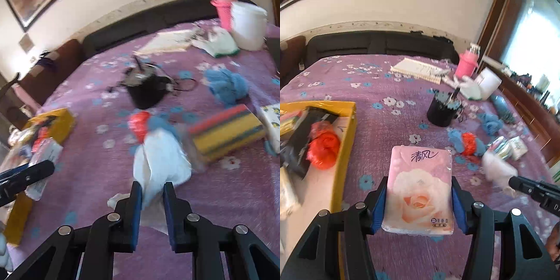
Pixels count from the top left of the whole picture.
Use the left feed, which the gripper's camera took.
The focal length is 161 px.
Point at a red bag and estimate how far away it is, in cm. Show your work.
Location: (139, 123)
Endpoints: (135, 137), (141, 111)
Size in pixels = sqrt((141 - 135)**2 + (137 - 111)**2) = 27 px
True size ~ 3.5 cm
Distance = focal length * true size / size in pixels = 161 * 3.5 / 27 = 20.9 cm
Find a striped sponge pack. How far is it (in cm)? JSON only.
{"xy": [226, 131], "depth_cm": 15.8}
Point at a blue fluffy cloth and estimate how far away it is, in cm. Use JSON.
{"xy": [226, 87], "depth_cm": 17.7}
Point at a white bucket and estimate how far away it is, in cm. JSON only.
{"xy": [248, 25], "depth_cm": 21.7}
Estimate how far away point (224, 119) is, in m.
0.167
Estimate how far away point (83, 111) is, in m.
0.353
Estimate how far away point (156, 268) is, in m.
0.116
